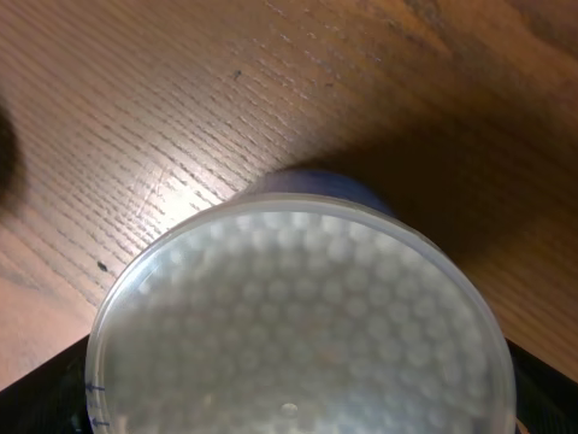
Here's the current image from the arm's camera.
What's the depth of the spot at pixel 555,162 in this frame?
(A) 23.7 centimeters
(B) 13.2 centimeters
B
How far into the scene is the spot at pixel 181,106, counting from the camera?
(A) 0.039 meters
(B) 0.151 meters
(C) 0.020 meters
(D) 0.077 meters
B
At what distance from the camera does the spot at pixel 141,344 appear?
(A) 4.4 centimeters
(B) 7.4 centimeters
B
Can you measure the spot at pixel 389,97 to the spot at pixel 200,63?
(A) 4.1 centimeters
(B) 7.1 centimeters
B
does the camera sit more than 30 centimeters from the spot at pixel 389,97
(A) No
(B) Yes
A
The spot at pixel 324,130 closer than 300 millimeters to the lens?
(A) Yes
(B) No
A
